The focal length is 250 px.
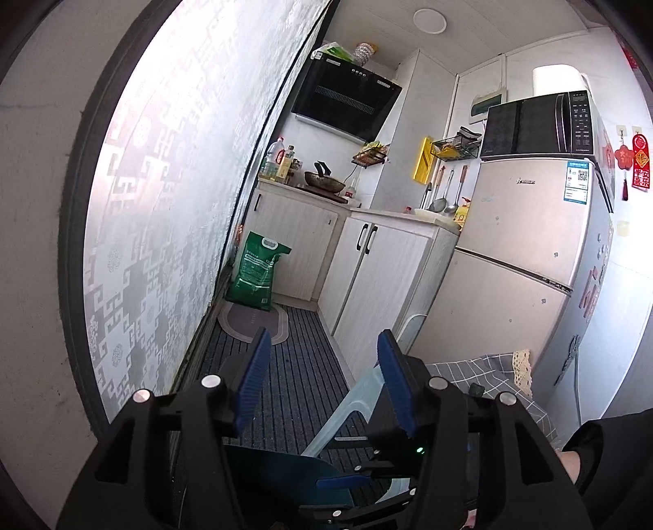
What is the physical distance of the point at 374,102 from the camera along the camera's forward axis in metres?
1.603

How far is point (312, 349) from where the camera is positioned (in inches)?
47.40

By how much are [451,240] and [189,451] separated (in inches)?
32.21

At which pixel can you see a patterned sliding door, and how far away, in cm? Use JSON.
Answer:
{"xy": [163, 204], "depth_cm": 26.5}

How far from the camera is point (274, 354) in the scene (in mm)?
1045

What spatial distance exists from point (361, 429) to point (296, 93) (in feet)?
7.197

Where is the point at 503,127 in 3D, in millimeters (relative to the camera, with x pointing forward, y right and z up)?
(551, 575, 456)

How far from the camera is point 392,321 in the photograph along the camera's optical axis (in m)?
0.798

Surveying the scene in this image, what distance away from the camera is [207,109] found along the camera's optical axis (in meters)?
0.279

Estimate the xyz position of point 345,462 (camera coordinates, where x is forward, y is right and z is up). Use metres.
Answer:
(0.578, 0.064, -0.571)

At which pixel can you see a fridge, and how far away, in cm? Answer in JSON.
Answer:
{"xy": [523, 261], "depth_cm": 44.0}

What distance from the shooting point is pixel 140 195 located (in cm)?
19.5

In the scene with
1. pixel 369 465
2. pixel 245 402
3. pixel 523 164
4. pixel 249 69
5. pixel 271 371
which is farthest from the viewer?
pixel 271 371

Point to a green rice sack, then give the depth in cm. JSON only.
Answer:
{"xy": [257, 271], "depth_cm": 140.9}

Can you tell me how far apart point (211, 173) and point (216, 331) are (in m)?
0.810

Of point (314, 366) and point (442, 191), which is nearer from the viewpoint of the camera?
point (314, 366)

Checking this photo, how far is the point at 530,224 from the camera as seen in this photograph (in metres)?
0.431

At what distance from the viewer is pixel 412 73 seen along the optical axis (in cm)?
136.0

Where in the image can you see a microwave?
[539,124]

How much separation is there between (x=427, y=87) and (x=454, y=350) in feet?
5.992

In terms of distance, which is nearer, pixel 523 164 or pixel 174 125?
pixel 174 125
